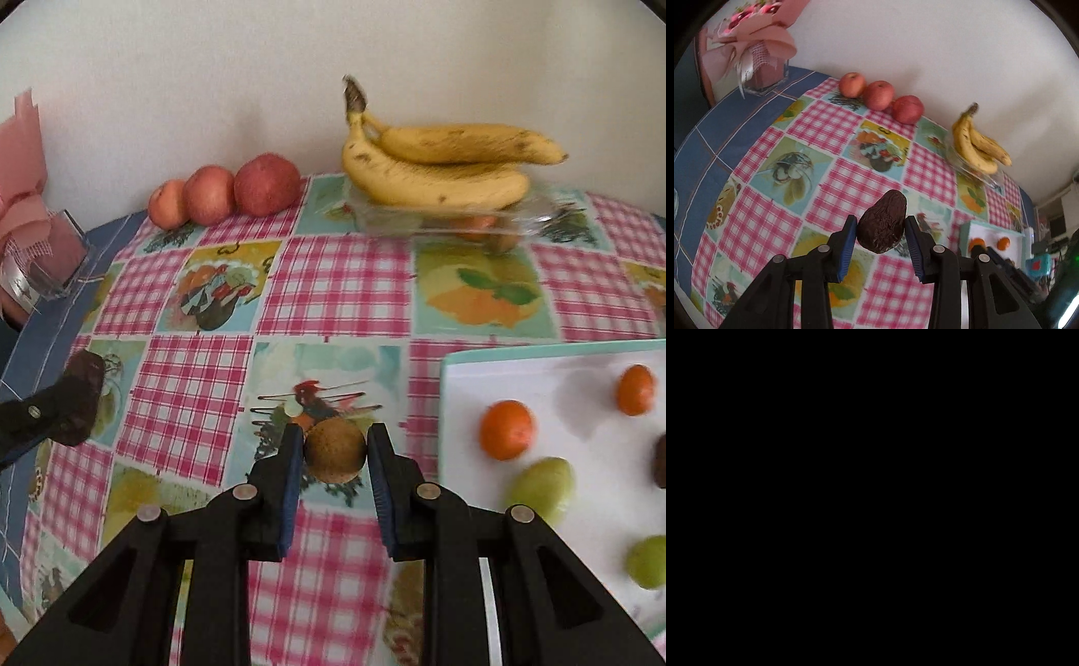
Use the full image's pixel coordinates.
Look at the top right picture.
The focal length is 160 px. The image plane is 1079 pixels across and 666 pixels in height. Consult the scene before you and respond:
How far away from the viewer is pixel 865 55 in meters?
0.318

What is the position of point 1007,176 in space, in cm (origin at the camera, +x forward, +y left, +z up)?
(43.5, -48.3, 0.7)

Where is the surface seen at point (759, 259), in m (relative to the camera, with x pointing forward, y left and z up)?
(0.150, 0.170, -0.116)

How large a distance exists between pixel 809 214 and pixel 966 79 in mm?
452

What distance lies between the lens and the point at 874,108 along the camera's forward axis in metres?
0.343

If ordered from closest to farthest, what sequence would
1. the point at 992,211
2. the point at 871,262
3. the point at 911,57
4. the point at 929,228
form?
the point at 871,262
the point at 929,228
the point at 911,57
the point at 992,211

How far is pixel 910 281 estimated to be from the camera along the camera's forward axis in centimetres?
20.1

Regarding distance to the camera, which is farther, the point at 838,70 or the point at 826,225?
the point at 838,70

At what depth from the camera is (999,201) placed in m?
0.356

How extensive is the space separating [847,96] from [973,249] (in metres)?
0.402

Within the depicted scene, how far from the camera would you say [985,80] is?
26.7 cm

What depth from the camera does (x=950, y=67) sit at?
28.3cm

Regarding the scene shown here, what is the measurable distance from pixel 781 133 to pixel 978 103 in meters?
0.480

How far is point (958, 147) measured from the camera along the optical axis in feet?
0.965

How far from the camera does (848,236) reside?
89mm

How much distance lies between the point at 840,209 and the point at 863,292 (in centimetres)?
12.9

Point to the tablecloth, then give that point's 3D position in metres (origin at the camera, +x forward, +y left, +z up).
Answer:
[836, 182], at (0.243, 0.069, -0.007)
